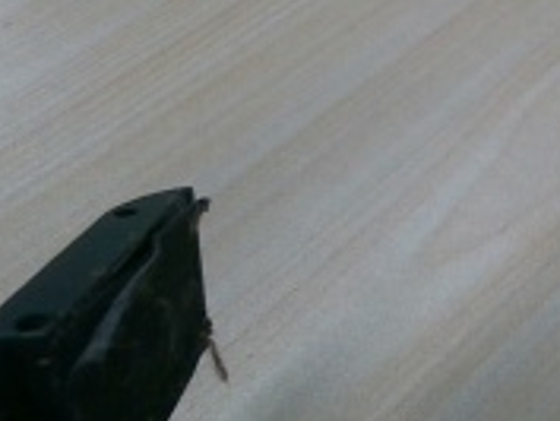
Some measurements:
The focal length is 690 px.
foreground pick, pixel <232, 264> vs pixel <147, 96>: pixel <232, 264>
pixel <533, 115> range from camera: 6 inches
camera depth of pixel <555, 80>: 6 inches
pixel <143, 71> distance from lens: 7 inches
pixel <55, 201> depth (from camera): 6 inches
